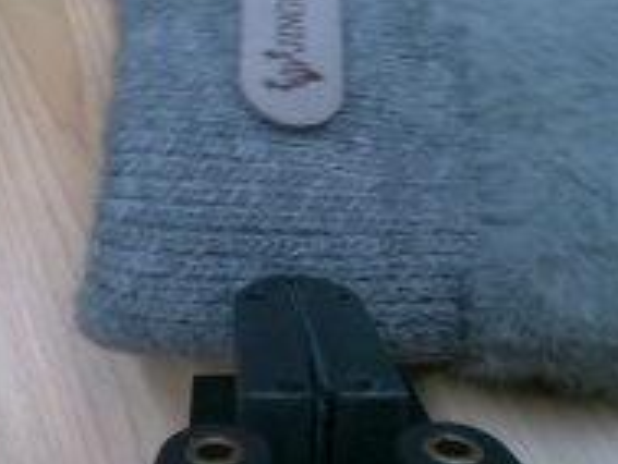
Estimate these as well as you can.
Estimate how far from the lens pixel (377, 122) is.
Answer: It's 13.1 centimetres away.
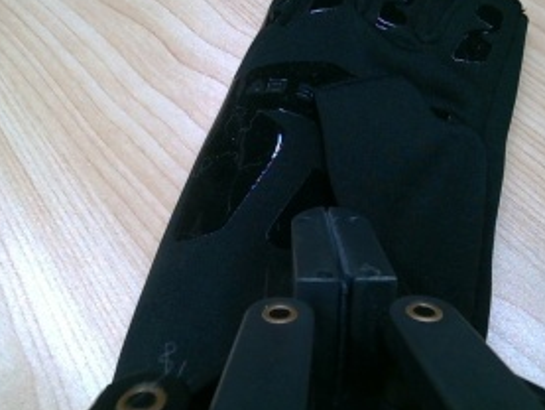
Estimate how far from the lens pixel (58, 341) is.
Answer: It's 12.8 centimetres away.
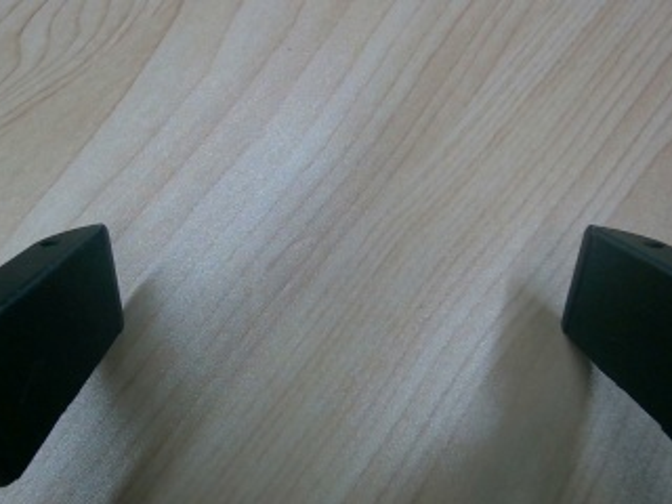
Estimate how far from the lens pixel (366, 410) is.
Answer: It's 9.1 centimetres away.
